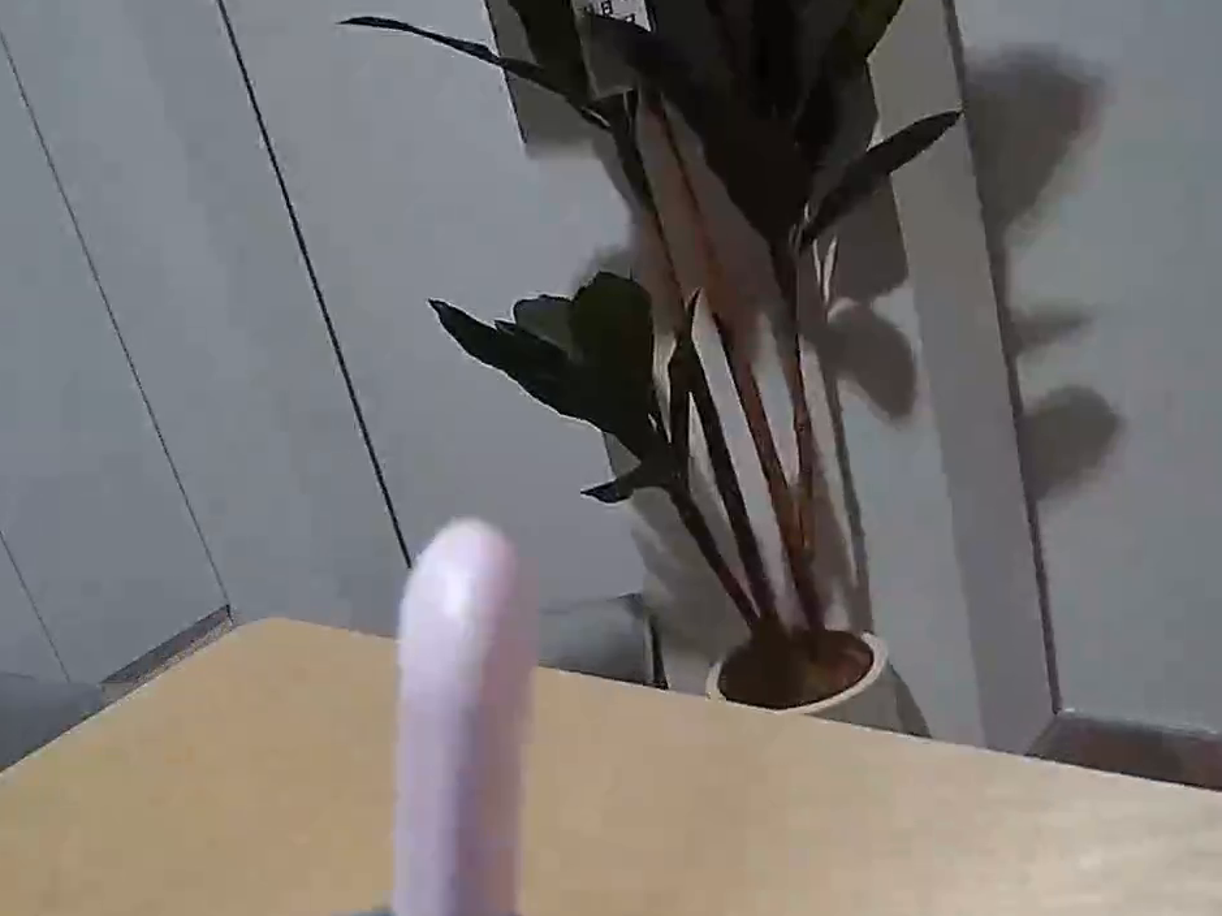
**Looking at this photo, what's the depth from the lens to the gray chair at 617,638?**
Maybe 1.859 m.

